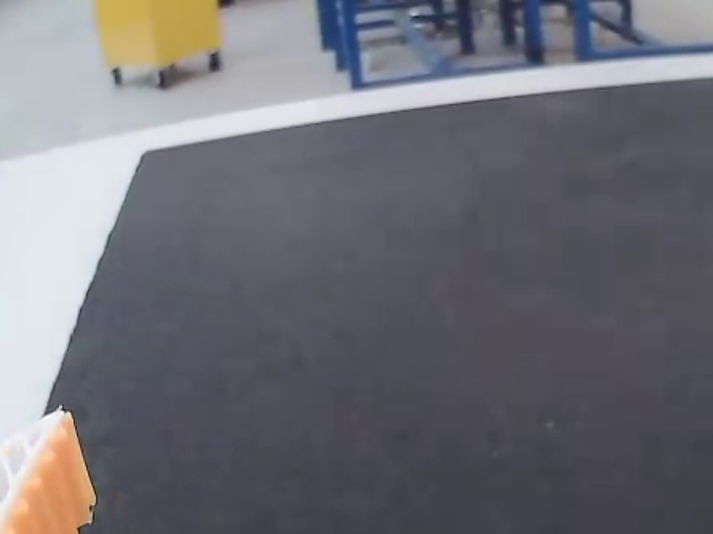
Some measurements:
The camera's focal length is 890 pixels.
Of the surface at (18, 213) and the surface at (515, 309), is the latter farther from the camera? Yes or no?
No
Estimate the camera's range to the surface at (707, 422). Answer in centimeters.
41.7 cm
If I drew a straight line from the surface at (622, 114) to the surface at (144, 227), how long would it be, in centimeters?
50.0 cm
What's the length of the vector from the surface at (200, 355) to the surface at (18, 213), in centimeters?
42.0 cm
